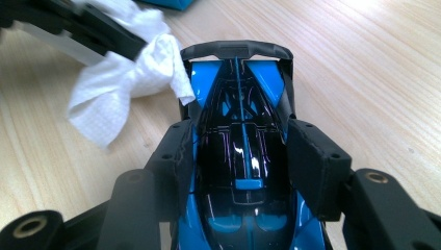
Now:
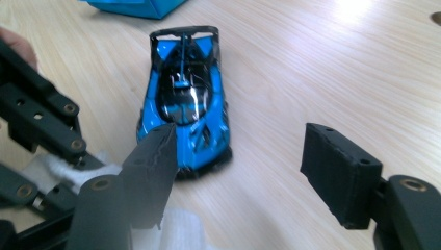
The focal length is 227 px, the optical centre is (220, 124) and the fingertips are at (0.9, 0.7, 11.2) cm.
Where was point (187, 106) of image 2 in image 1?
[257, 225]
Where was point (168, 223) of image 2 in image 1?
out of view
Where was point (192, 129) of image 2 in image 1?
out of view
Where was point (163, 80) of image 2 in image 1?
[210, 161]
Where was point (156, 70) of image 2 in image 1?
[194, 130]
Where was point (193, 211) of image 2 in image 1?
out of view
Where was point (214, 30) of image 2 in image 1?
[284, 54]
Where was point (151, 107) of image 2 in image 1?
[187, 215]
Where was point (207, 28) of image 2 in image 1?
[272, 49]
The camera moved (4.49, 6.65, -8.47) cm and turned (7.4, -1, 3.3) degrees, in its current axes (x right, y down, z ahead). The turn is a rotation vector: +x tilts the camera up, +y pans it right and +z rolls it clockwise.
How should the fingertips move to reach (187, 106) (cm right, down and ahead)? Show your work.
Match in image 1: (257, 225)
Lens distortion: small
Corrected for the turn = (257, 225) rotated by (-7.4, 1, -3.3) degrees = (271, 260)
Disparity in y = 260 - 106 = 154 px
Pixels from centre = 260 - 124 = 136 px
Depth = (focal length * move down - pixels from centre * move ahead) / disparity = (227 * 6.65 - 136 * (-8.47)) / 154 = (1509.55 - (-1151.92)) / 154 = 2661.47 / 154 = 17.3 cm
Right of the camera = (x - centre x) * depth / focal length = (187 - 220) * 17.3 / 227 = -2.5 cm
Down from the camera = (y - centre y) * depth / focal length = (106 - 124) * 17.3 / 227 = -1.4 cm
From the fingertips = (right, down, depth) - fingertips = (-2.5, -1.4, 17.3) - (0.9, 0.7, 11.2) = (-3.4, -2.1, 6.1) cm
Would the fingertips close on that exact spot? no
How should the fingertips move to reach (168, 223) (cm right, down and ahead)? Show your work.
Match in image 1: out of view, so can't triangulate
Depth by eye ~ 14.1 cm
Right of the camera = (x - centre x) * depth / focal length = (168 - 220) * 14.1 / 227 = -3.2 cm
Down from the camera = (y - centre y) * depth / focal length = (223 - 124) * 14.1 / 227 = 6.1 cm
From the fingertips = (right, down, depth) - fingertips = (-3.2, 6.1, 14.1) - (0.9, 0.7, 11.2) = (-4.1, 5.4, 2.9) cm
Would the fingertips close on that exact spot? no
